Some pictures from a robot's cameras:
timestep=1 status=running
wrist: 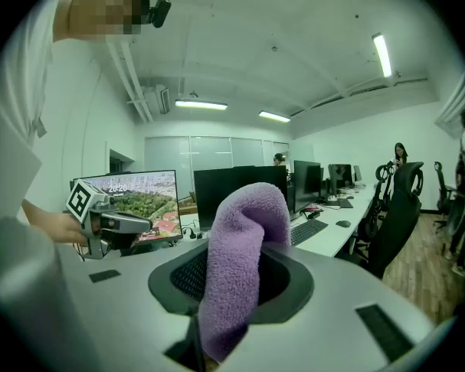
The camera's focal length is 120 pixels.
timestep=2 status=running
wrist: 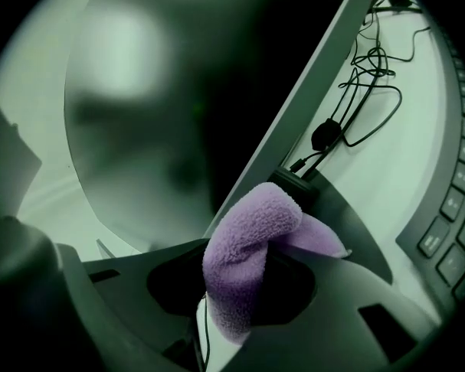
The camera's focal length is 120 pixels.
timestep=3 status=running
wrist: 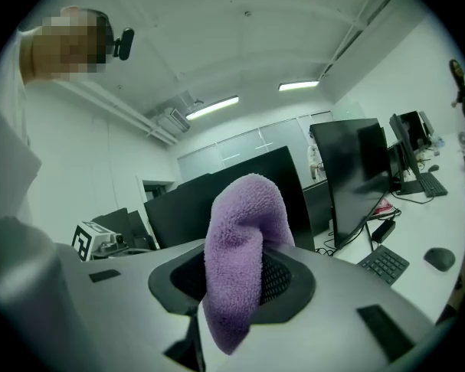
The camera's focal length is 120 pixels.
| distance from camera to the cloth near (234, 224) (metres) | 0.07 |
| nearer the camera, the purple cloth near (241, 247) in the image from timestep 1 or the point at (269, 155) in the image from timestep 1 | purple cloth near (241, 247) in the image from timestep 1 |
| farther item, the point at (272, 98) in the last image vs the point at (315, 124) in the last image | point at (272, 98) in the last image |
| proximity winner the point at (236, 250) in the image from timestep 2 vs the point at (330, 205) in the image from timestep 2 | point at (236, 250) in the image from timestep 2 |
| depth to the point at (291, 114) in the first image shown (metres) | 4.03 |
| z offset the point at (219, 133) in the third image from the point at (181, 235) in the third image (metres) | 2.56 |
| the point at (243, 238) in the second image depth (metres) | 0.06 |
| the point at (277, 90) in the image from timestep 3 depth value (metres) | 2.72 |
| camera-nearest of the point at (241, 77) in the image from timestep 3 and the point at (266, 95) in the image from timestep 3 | point at (241, 77) in the image from timestep 3 |
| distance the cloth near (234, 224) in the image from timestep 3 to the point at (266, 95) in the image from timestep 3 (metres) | 3.91 |
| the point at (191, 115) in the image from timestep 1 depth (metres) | 2.84 |
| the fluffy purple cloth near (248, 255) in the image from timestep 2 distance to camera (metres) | 0.07 |
